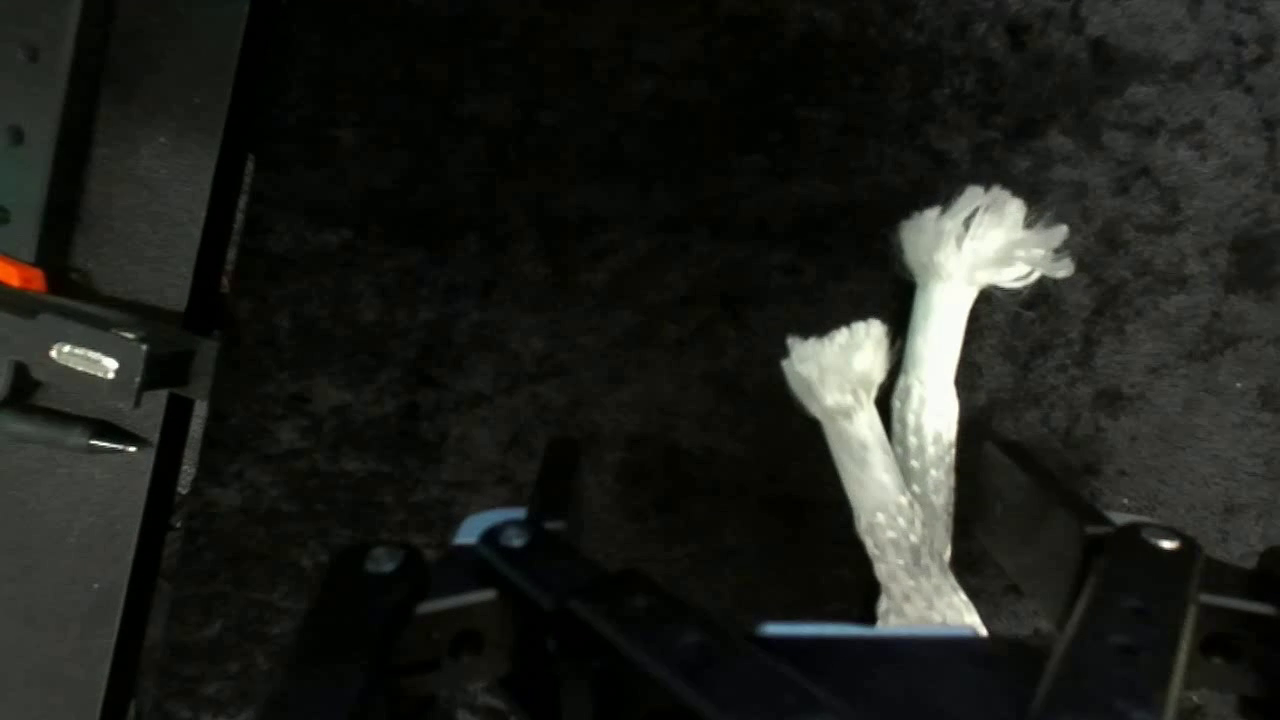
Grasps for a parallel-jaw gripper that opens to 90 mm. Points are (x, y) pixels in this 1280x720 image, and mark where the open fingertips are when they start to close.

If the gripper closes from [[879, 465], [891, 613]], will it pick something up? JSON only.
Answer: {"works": false, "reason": "finger_hits_object"}

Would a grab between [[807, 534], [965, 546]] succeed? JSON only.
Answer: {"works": true}

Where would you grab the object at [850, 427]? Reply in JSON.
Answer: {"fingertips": [[731, 339], [1010, 429]]}

